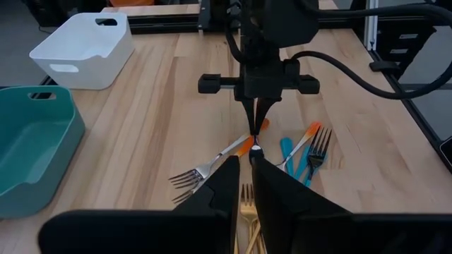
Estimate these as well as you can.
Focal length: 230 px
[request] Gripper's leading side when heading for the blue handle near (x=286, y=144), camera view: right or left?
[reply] right
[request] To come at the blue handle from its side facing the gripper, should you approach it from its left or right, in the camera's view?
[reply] left
